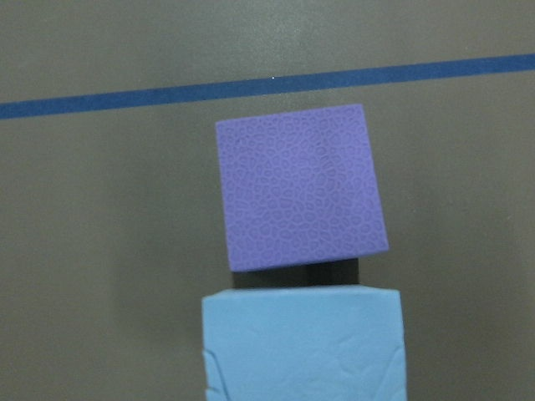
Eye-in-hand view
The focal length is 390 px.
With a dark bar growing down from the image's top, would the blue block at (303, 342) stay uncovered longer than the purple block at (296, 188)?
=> Yes
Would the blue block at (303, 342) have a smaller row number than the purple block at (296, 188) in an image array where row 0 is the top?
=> No
